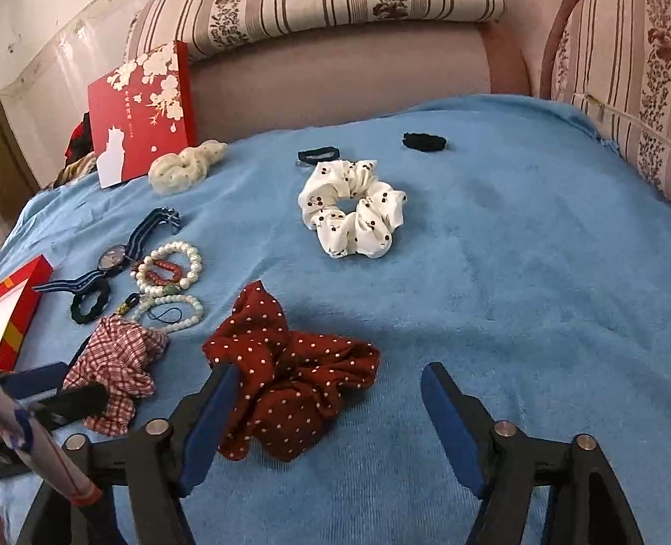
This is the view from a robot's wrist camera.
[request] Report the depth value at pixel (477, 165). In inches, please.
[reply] 11.0 in
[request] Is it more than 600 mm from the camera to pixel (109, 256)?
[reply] no
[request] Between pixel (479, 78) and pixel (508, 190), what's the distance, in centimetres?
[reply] 33.5 cm
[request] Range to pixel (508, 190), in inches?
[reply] 9.6 in
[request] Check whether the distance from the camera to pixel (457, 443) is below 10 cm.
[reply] yes
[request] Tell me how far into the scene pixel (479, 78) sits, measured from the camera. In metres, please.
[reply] 0.421 m
